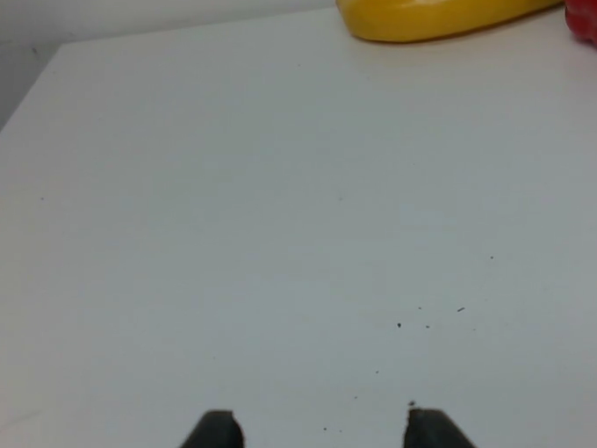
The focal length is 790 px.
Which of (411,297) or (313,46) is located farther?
(313,46)

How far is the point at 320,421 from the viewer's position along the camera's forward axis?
284mm

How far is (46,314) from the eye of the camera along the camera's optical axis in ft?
1.17

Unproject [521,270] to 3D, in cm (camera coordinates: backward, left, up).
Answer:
(-32.4, -9.2, -1.9)

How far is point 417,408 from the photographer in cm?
28.1

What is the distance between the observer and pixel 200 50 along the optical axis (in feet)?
1.75

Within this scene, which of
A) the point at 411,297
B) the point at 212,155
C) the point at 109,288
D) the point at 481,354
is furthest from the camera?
the point at 212,155

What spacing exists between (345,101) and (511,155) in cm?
10.6

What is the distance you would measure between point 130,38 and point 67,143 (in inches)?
5.01

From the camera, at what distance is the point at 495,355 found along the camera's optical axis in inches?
11.52

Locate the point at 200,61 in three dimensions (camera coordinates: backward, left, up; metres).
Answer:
(-0.521, 0.063, 0.105)

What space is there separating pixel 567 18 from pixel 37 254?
1.017ft

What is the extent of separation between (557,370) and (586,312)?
0.03 m

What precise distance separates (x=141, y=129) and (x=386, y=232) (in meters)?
0.18

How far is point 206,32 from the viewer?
0.55 m

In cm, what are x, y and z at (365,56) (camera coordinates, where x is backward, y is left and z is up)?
(-48.5, -4.1, 10.1)

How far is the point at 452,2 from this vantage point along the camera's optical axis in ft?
1.52

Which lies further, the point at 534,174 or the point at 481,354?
the point at 534,174

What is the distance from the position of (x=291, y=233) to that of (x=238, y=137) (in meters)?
0.09

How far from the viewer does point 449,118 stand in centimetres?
41.9

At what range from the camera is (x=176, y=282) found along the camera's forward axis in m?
0.36

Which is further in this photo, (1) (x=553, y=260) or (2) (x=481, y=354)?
(1) (x=553, y=260)

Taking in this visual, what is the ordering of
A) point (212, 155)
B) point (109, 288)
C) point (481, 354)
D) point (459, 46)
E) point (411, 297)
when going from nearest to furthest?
point (481, 354)
point (411, 297)
point (109, 288)
point (212, 155)
point (459, 46)
